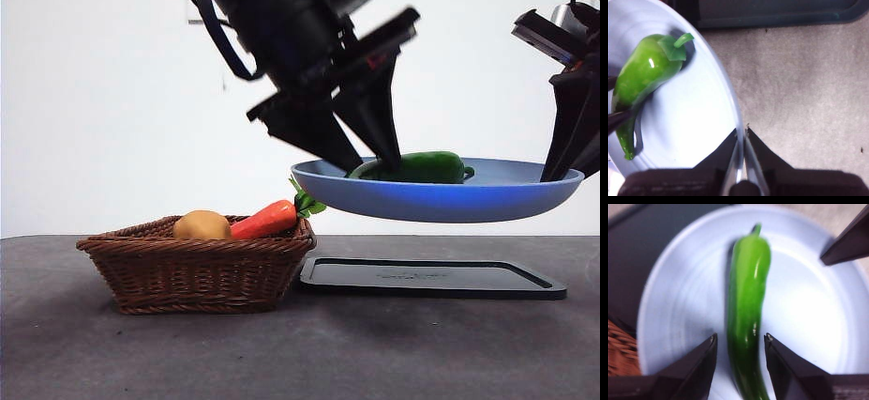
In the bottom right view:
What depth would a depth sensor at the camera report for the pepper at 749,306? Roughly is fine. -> Roughly 6 inches.
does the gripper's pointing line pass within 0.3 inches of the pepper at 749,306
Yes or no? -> no
